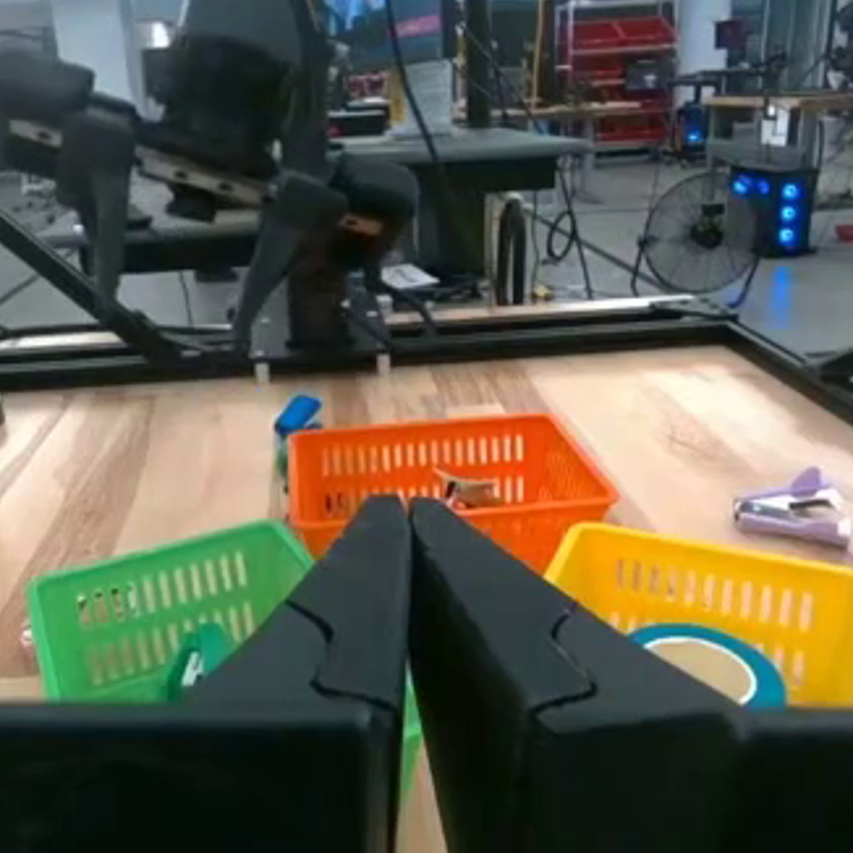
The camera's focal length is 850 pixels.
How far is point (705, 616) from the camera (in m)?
0.345
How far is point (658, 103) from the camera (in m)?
4.105
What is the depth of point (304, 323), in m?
0.756
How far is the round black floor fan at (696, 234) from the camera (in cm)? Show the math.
Actual span ≈ 44.2 cm
Edges: (647, 227), (753, 242)
Apparent span = √((753 − 647)² + (242 − 227)²) = 107 px
Distance from the camera = focal length × actual span ÷ apparent span = 850 × 44.2 ÷ 107 = 351.1 cm
